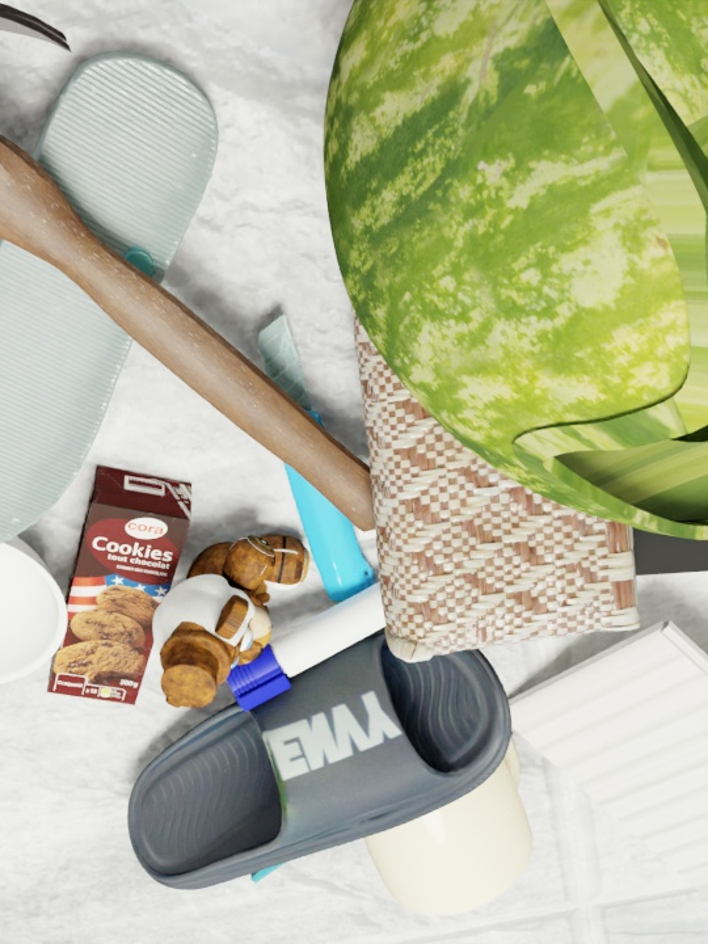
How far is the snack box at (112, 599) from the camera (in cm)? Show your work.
Edge pixels: (146, 474), (95, 699)
True size ~ 12.7 cm
Size in pixels = sqrt((146 - 95)**2 + (699 - 474)**2) = 231 px
Focal length ~ 1200 px
Distance from the camera = focal length * true size / size in pixels = 1200 * 12.7 / 231 = 66.0 cm
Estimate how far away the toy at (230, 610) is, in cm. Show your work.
Edge pixels: (299, 540), (167, 702)
True size ~ 10.9 cm
Size in pixels = sqrt((299 - 167)**2 + (702 - 540)**2) = 209 px
Distance from the camera = focal length * true size / size in pixels = 1200 * 10.9 / 209 = 62.6 cm
